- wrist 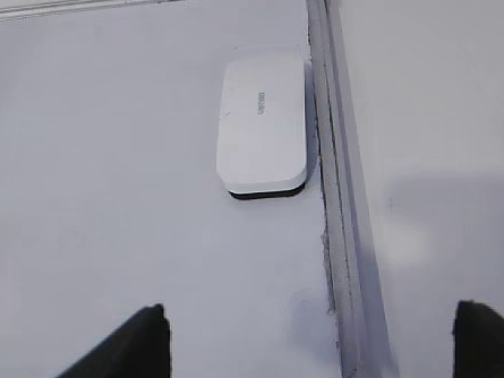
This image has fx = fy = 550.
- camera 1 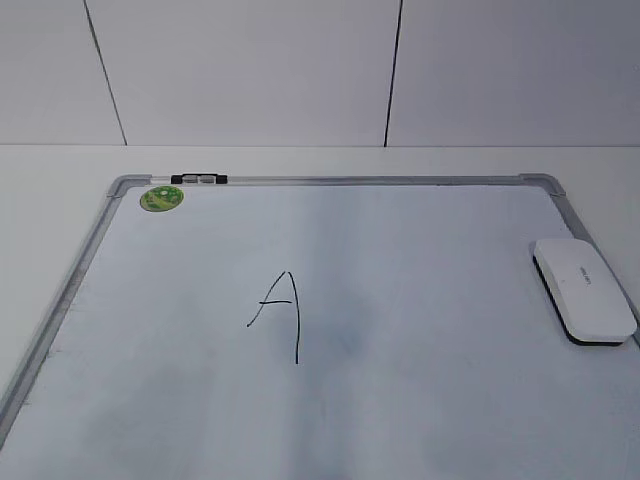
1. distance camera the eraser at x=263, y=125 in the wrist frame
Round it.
16 inches
